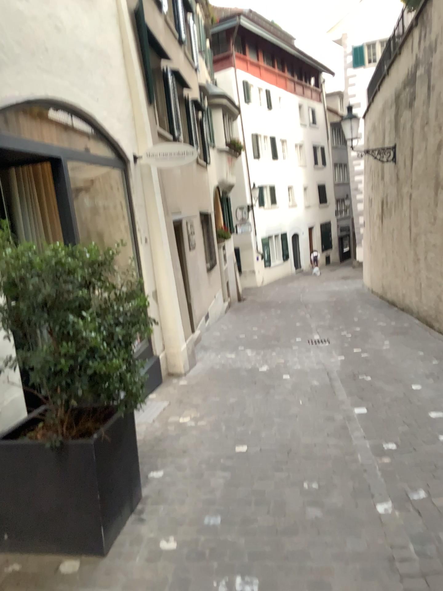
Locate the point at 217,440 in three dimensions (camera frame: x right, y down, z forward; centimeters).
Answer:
(-4, 117, 391)

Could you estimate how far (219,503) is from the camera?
9.62ft

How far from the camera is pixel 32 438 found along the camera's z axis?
8.36 feet

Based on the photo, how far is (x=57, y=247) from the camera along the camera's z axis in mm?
2506

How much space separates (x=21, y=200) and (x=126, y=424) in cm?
258

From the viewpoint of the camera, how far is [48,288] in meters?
2.37

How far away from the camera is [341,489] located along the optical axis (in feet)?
9.90

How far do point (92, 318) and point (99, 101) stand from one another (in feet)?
10.1

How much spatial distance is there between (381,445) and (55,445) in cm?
236

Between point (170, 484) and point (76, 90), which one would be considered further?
point (76, 90)

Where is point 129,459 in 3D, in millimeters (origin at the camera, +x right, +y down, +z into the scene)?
(-543, 965, 2857)

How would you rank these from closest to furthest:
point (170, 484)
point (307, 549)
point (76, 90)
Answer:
point (307, 549) < point (170, 484) < point (76, 90)

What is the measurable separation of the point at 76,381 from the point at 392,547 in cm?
176

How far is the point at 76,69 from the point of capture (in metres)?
4.30

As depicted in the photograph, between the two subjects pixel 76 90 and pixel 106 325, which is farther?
pixel 76 90

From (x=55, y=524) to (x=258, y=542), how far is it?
105 cm

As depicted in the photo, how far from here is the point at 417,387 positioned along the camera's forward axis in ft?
15.8

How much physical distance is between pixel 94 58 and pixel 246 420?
12.4 feet

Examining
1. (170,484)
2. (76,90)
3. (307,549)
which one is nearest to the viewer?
(307,549)

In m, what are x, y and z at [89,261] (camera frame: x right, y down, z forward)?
(-0.69, -0.17, 2.56)

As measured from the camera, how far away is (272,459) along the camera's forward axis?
3.51 meters

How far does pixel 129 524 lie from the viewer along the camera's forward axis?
109 inches
